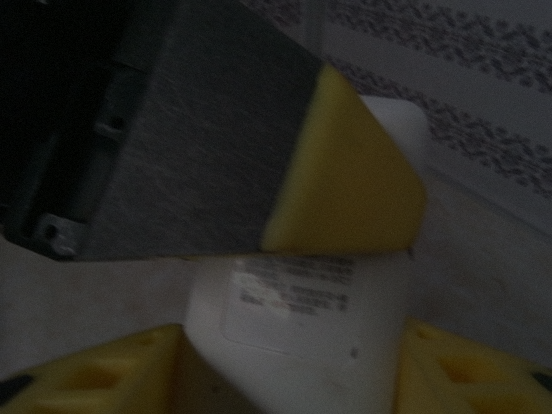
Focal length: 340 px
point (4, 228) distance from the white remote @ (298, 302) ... 6.3 centimetres.
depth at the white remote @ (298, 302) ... 7.7 centimetres.
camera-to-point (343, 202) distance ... 6.1 centimetres.
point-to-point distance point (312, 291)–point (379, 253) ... 1.7 centimetres.
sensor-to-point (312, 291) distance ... 7.6 centimetres.
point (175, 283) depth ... 43.8 centimetres.
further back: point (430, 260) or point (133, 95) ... Point (430, 260).
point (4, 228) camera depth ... 6.8 centimetres.
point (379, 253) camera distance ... 7.7 centimetres.
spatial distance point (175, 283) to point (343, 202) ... 41.4 centimetres.
